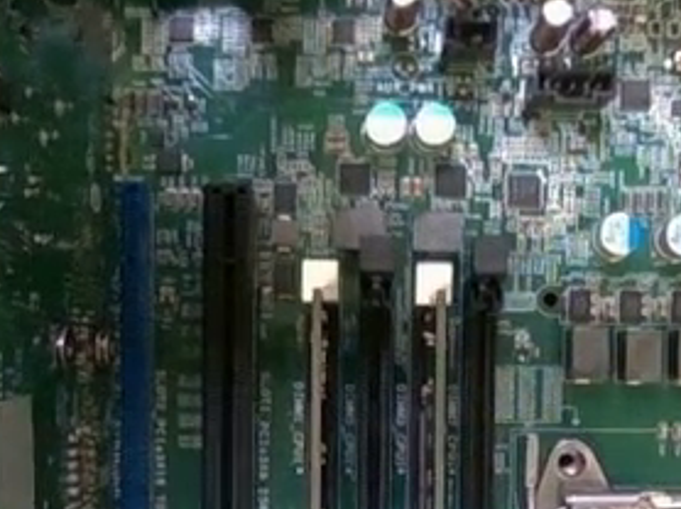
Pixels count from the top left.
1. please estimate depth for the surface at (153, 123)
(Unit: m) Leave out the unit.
0.196
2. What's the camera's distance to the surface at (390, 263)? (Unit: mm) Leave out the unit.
174
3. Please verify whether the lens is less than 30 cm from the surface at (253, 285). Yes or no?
Yes
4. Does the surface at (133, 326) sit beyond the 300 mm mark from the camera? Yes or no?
No
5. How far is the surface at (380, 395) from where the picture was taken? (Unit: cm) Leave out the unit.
18.5
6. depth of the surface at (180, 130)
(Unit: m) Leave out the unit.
0.196
